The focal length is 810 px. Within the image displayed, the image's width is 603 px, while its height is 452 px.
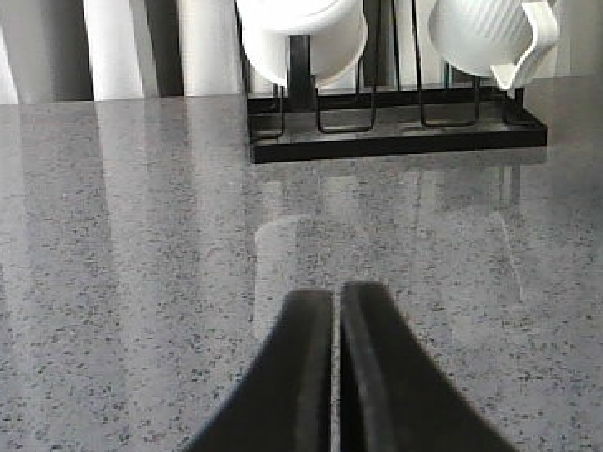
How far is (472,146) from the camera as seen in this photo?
59.5 cm

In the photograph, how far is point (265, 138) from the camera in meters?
0.618

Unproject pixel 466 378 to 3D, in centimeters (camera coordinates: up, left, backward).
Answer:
(-6.3, -6.8, -34.2)

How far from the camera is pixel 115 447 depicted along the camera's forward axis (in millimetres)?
317

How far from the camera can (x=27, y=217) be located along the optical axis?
0.517 metres

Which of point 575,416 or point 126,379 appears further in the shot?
point 126,379

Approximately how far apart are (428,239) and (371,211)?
0.171 ft

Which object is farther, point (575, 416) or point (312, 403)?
point (575, 416)

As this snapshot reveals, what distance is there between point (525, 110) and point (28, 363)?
430 millimetres

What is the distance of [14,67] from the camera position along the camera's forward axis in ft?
2.445

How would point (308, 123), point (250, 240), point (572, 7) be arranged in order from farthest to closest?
point (572, 7) → point (308, 123) → point (250, 240)

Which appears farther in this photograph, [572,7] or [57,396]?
[572,7]

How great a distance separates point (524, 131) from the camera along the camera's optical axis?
59.3cm

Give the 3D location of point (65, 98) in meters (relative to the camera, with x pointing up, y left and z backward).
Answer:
(0.123, 0.225, -0.787)

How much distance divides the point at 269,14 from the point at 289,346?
17.47 inches

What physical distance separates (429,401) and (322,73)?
49.7 cm

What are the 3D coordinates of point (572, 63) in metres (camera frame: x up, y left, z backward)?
(0.165, -0.277, -0.804)

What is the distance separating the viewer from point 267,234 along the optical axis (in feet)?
1.570

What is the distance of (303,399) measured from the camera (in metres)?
0.085

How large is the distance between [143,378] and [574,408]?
17.5 centimetres

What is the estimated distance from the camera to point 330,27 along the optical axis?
0.516 metres

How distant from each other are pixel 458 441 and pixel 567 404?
0.267 m

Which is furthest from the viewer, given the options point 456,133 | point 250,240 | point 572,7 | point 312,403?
point 572,7
